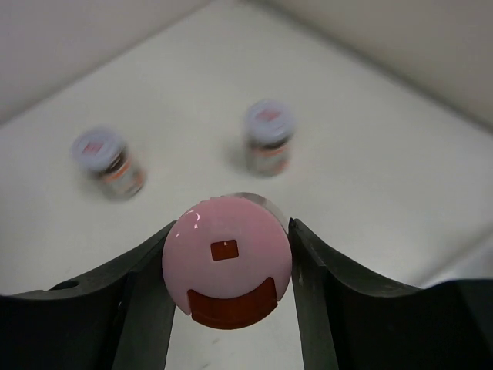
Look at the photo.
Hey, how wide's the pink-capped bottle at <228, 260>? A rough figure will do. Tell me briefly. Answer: My estimate is 5 centimetres.
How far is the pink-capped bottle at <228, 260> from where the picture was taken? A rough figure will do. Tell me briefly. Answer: I'd say 11 centimetres.
